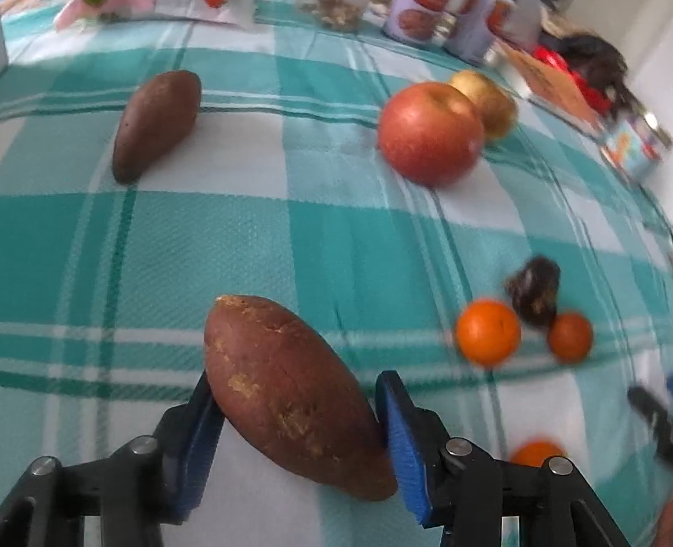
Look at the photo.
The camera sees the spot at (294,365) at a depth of 9.3 centimeters.
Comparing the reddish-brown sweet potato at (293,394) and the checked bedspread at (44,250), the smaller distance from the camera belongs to the reddish-brown sweet potato.
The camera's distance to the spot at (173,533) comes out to 9.0 centimeters.
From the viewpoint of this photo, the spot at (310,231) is 17.3 centimeters away.
